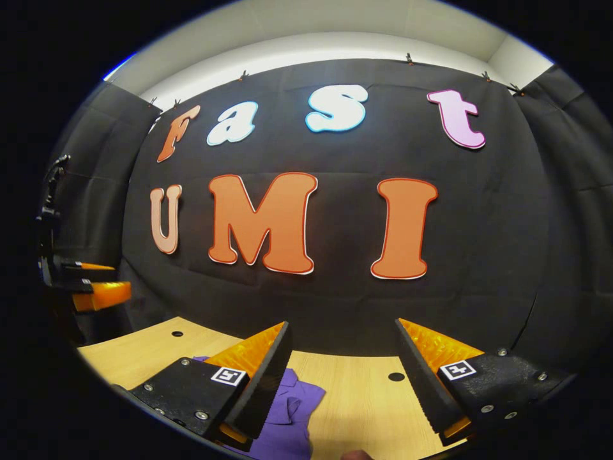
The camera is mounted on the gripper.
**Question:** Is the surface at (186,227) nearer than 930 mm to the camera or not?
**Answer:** Yes

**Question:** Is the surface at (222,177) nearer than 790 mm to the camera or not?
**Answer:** Yes

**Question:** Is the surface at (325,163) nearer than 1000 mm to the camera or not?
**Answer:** Yes

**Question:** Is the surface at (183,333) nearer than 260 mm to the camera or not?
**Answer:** No

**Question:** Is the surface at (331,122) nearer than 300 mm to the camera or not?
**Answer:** No

